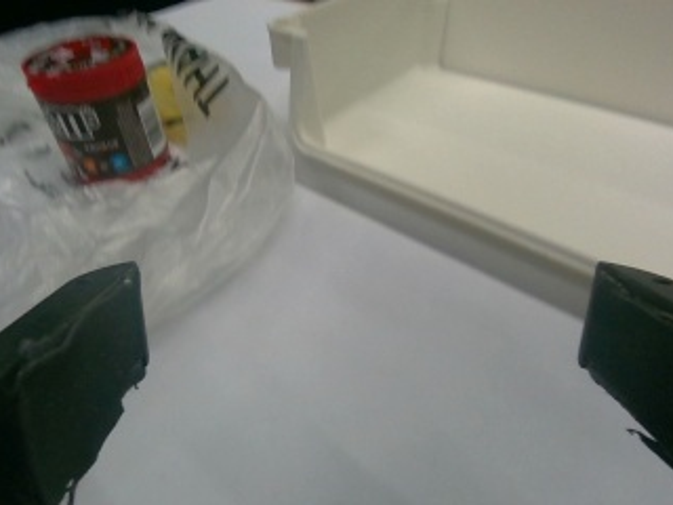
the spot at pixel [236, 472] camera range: 6 inches
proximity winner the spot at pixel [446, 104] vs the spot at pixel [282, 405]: the spot at pixel [282, 405]
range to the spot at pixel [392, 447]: 7 inches
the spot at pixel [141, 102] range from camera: 11 inches
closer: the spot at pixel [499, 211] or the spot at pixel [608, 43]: the spot at pixel [499, 211]
